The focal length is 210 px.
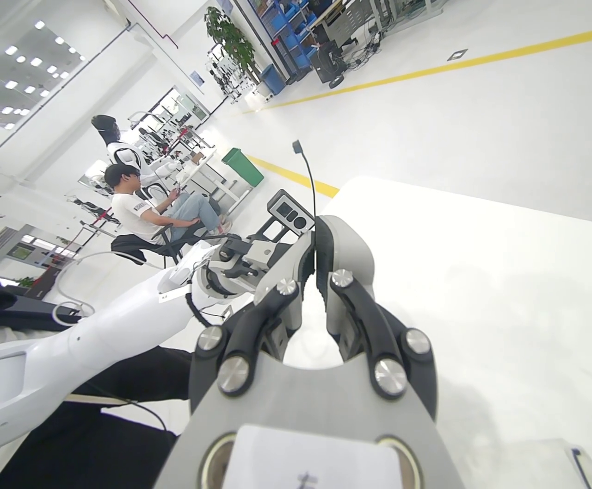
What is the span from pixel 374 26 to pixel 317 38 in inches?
35.75

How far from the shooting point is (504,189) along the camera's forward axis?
1.03 m

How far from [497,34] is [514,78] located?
72.0cm

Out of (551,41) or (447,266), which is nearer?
(447,266)

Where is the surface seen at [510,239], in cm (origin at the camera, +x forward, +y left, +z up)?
(31.4, -30.0, -1.7)

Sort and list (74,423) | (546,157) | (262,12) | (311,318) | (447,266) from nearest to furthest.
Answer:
1. (447,266)
2. (311,318)
3. (74,423)
4. (546,157)
5. (262,12)

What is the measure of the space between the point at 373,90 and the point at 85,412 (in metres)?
3.07

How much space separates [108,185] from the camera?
1.71m

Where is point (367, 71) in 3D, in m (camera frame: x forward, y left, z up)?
(2.759, -0.720, 2.101)

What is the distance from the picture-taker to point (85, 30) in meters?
4.21

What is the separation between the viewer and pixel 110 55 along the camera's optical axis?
4.44 meters

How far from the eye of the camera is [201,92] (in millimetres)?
5346

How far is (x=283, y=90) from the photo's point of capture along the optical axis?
484.3cm

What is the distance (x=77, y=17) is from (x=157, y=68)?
4.688ft

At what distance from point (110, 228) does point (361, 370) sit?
563.9cm

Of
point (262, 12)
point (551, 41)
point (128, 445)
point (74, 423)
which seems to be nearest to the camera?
point (74, 423)

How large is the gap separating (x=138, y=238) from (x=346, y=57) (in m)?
3.97

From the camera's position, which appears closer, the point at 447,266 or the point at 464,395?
the point at 464,395

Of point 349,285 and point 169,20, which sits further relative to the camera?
point 169,20

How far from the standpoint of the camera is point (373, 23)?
3.35m

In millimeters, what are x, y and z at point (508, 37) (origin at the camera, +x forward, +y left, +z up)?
(1584, -1508, 1473)

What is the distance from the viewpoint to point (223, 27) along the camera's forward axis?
4.14 meters

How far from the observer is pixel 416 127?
1.63 meters
